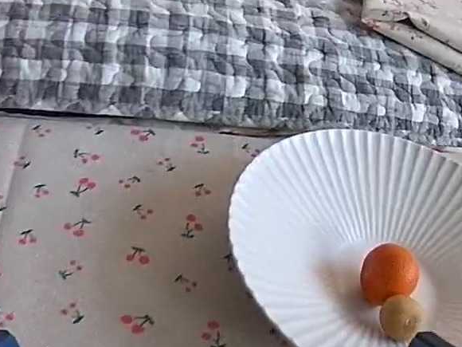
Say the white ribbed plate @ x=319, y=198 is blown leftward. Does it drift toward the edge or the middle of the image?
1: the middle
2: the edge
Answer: 1
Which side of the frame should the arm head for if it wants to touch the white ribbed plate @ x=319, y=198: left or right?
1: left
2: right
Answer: 2
